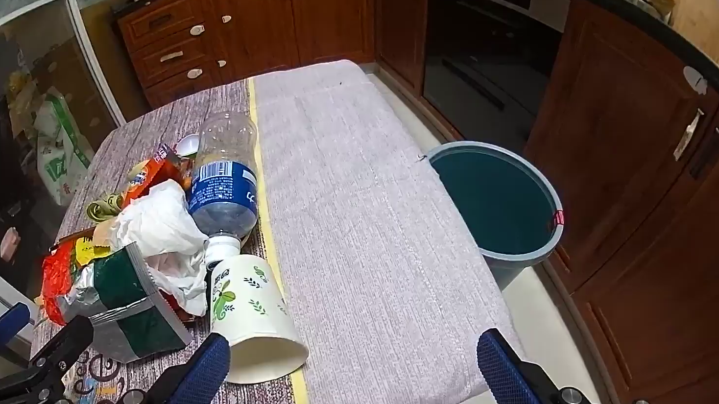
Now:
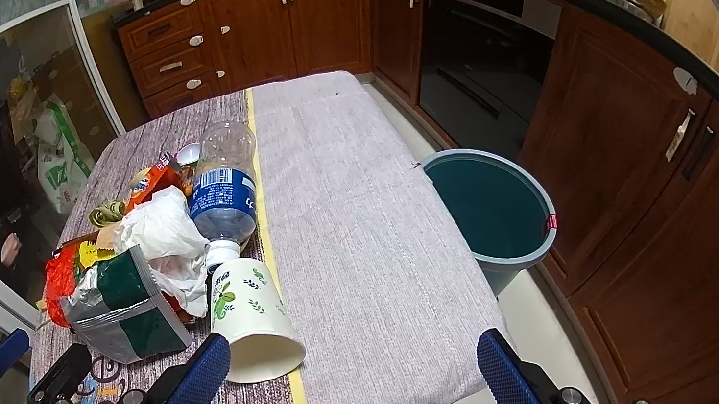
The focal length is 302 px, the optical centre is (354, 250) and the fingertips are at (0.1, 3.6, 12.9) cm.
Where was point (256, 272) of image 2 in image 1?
[257, 270]
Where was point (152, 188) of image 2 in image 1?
[150, 181]
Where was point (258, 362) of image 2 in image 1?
[260, 362]
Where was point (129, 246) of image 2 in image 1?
[125, 243]
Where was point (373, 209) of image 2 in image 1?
[379, 203]
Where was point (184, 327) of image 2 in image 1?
[183, 325]
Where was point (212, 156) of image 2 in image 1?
[212, 148]
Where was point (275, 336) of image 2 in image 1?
[276, 338]
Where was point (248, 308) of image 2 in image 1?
[248, 309]
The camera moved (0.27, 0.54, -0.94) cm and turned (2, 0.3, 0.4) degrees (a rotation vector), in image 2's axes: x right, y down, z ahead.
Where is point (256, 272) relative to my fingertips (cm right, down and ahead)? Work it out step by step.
Same point in image 1: (257, 270)
Lens distortion: small
With the camera's turn undone = (257, 270) rotated by (-2, -0.3, -0.4) degrees = (255, 281)
Disparity in y = 281 − 272 = 9 px, too small to triangulate
Depth by eye ≈ 22.3 cm
Right of the camera ≈ -7.5 cm
Down from the camera ≈ 1.7 cm
Offset = (right, down, depth) − fingertips = (-7.5, 1.7, 22.3) − (0.1, 3.6, 12.9) = (-7.6, -1.9, 9.4) cm
Would the fingertips close on that exact spot? no
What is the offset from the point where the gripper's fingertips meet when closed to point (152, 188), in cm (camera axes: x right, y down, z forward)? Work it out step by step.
Same point in image 1: (150, 181)
Lens distortion: too large to triangulate
Depth by eye ≈ 23.7 cm
Right of the camera ≈ -19.2 cm
Down from the camera ≈ -5.9 cm
Offset = (right, down, depth) − fingertips = (-19.2, -5.9, 23.7) − (0.1, 3.6, 12.9) = (-19.3, -9.5, 10.8) cm
Would the fingertips close on that exact spot? no
